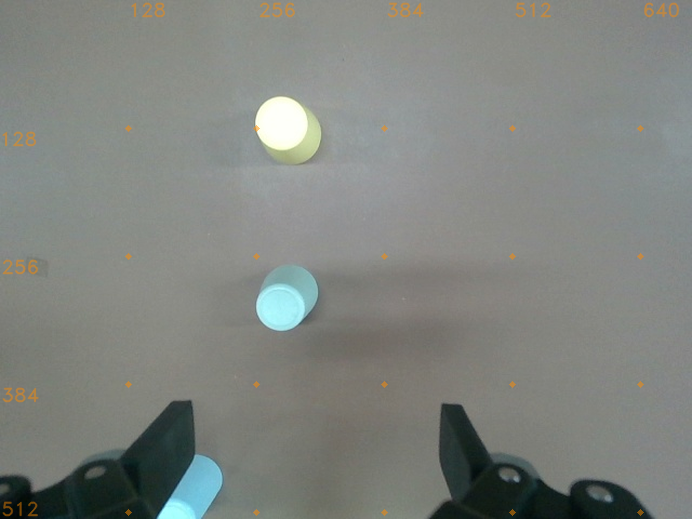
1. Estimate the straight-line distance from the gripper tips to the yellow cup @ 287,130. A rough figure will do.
351 millimeters.
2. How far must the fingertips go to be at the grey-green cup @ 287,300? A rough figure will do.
323 millimeters.
